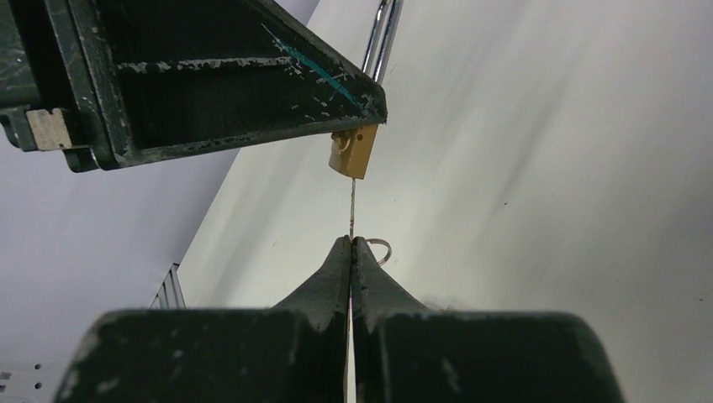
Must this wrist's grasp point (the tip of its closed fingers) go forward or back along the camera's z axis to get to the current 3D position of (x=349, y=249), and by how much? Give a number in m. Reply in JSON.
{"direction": "back", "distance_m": 0.022}

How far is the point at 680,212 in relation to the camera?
0.184 meters

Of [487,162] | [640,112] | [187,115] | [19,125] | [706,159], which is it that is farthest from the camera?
[487,162]

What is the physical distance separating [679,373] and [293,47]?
21.7 cm

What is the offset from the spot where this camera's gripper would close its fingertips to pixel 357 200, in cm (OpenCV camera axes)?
(0.5, -1.9, 22.8)

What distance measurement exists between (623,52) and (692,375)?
19.1 cm

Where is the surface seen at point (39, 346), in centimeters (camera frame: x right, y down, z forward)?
(-57.6, 26.3, 66.0)

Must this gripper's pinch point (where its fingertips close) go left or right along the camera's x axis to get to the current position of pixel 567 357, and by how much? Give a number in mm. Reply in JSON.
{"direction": "right", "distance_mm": 20}

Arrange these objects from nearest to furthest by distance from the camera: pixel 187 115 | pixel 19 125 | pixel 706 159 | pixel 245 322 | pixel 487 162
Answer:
pixel 245 322, pixel 19 125, pixel 187 115, pixel 706 159, pixel 487 162

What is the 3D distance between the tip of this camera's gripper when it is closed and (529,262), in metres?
0.140

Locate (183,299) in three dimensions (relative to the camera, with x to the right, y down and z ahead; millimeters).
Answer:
(-295, 166, 623)

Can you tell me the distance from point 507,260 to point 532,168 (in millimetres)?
67

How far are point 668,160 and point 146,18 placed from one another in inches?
9.87

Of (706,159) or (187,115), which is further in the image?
(706,159)

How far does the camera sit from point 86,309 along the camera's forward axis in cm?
68.0

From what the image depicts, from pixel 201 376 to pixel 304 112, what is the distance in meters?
0.108

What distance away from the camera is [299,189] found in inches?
18.55

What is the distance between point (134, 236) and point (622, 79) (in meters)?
0.751

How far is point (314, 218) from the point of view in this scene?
42.3cm

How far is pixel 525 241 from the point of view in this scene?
0.236 m

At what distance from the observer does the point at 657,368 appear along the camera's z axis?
170mm

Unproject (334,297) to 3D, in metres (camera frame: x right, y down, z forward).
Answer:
(-0.005, 0.022, 0.085)

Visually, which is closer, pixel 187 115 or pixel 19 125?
pixel 19 125

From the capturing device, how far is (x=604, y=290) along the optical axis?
19.5 centimetres

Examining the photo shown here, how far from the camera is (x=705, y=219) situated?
177 mm

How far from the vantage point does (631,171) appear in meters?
0.207

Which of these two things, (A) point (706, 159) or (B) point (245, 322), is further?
(A) point (706, 159)
